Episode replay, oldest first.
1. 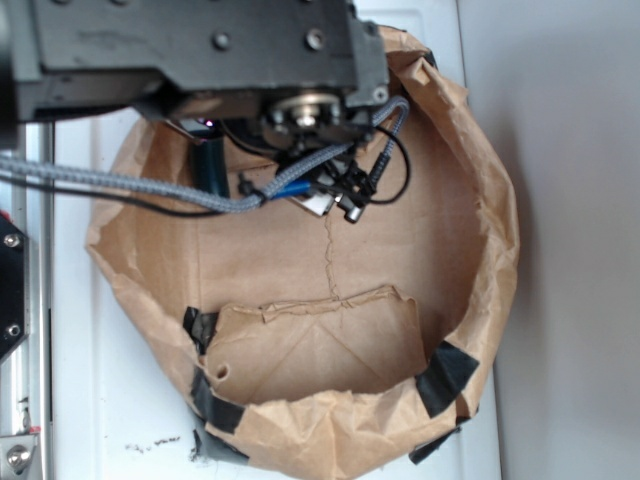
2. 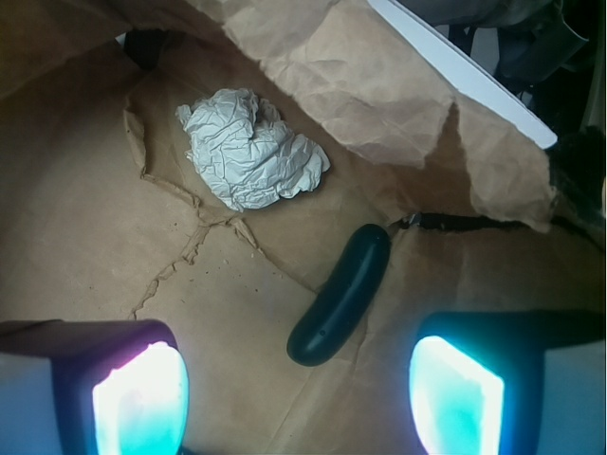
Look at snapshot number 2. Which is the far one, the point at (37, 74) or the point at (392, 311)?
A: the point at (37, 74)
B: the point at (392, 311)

B: the point at (392, 311)

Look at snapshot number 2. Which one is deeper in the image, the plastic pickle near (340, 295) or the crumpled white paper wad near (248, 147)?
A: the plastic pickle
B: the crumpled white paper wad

A: the plastic pickle

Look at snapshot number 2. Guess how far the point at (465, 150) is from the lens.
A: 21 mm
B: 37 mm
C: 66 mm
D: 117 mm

C: 66 mm

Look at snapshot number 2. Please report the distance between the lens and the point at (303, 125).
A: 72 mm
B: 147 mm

B: 147 mm

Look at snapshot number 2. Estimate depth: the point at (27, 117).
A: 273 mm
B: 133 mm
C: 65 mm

B: 133 mm

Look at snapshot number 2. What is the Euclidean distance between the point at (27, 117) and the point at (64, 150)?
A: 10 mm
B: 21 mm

B: 21 mm

